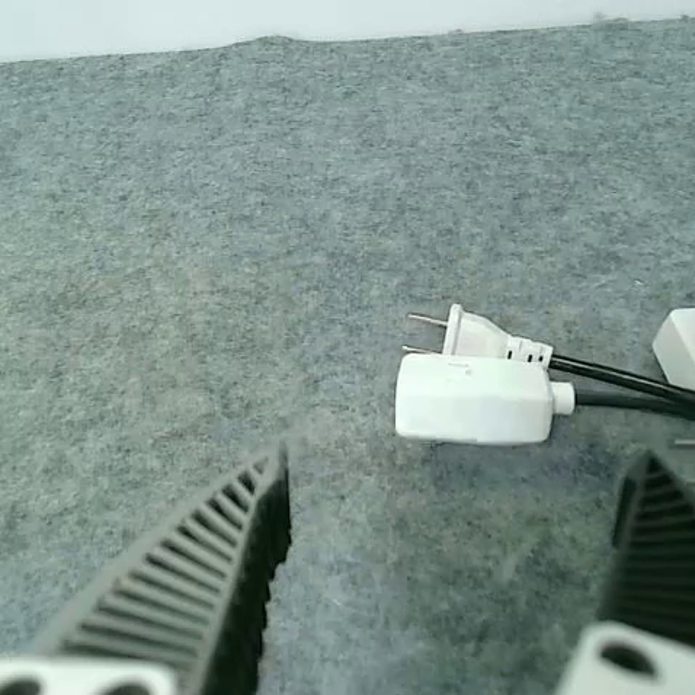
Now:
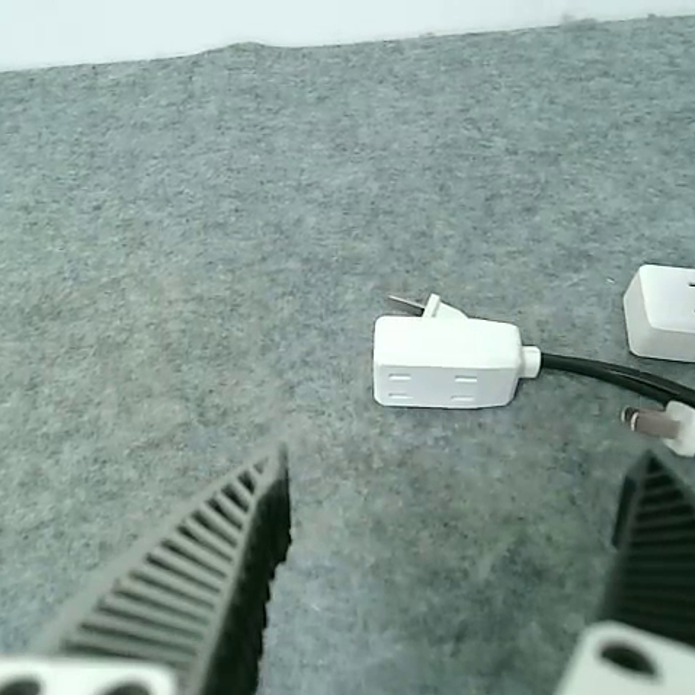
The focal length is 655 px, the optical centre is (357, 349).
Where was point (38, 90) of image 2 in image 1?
[66, 80]
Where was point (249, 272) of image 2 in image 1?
[274, 266]
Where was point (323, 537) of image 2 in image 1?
[346, 532]
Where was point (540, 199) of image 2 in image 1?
[568, 199]
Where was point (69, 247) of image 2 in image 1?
[95, 237]
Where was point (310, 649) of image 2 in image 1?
[331, 643]
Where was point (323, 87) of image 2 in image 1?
[351, 82]
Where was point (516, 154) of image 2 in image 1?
[545, 154]
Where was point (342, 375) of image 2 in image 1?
[366, 371]
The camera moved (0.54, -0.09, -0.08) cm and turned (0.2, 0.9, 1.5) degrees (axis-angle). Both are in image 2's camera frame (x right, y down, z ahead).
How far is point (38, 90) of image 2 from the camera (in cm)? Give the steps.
Match in image 1: (66, 80)
Lens distortion: small
Corrected for the turn = (66, 80) rotated by (-0.2, -0.9, -1.5) degrees = (47, 89)
Shift in x = 47 - 38 = 9 px, too small to triangulate
Depth by eye ≈ 37.9 cm
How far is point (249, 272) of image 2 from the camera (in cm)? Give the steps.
Match in image 1: (274, 266)
Lens distortion: small
Corrected for the turn = (274, 266) rotated by (-0.2, -0.9, -1.5) degrees = (261, 270)
Shift in x = 261 - 249 = 12 px
Pixels from centre = 261 - 357 = -96 px
Depth = (focal length · move right - pixels from centre · move ahead) / shift = (655 · 0.54 - (-96) · (-0.08)) / 12 = (353.7 - 7.68) / 12 = 346.02 / 12 = 28.8 cm
